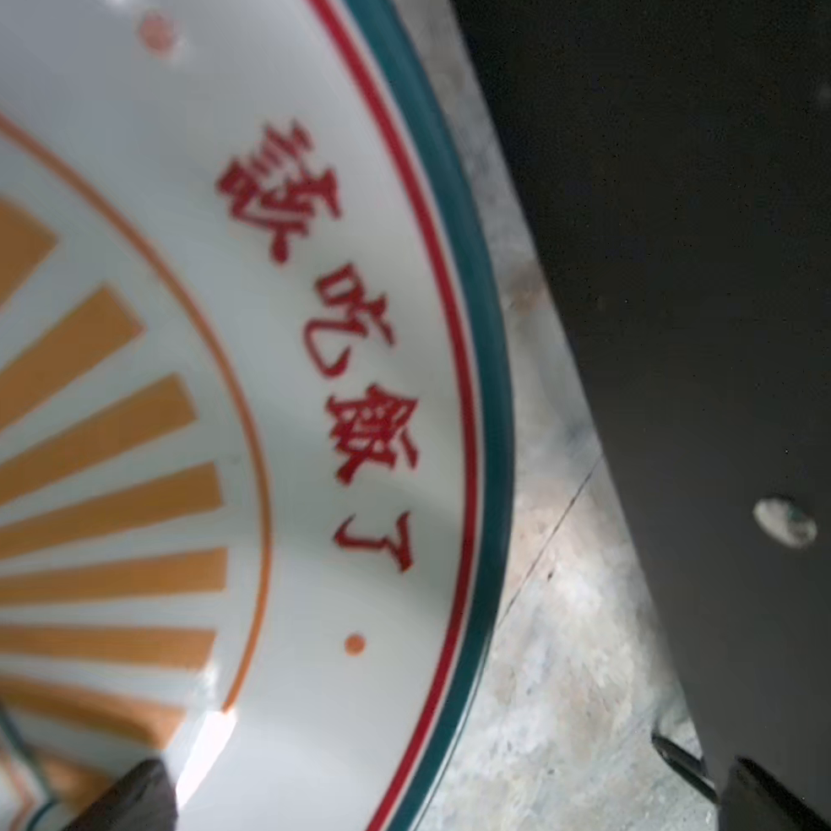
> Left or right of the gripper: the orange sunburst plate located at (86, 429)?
Pretty sure it's left.
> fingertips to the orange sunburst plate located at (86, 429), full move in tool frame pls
Shift 0.051 m left, 0.055 m up and 0.014 m forward.
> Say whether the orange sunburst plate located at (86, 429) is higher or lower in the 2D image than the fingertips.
In the 2D image, the orange sunburst plate located at (86, 429) appears higher than the fingertips.
